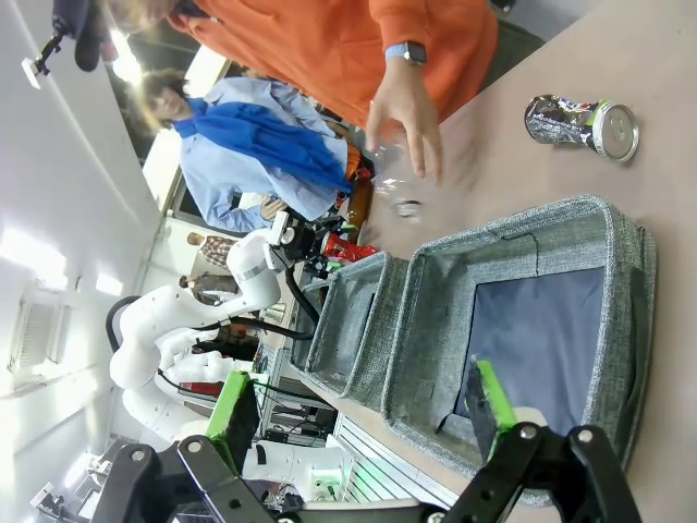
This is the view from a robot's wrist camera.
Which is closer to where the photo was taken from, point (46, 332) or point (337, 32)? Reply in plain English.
Point (337, 32) sits closer.
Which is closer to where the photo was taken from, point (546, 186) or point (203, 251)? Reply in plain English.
Point (546, 186) sits closer.
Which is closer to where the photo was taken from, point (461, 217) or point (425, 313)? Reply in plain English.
Point (425, 313) sits closer.
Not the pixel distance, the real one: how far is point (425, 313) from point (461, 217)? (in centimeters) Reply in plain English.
Estimated: 17.6 centimeters.
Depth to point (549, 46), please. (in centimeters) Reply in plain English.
Estimated at 44.1 centimeters.
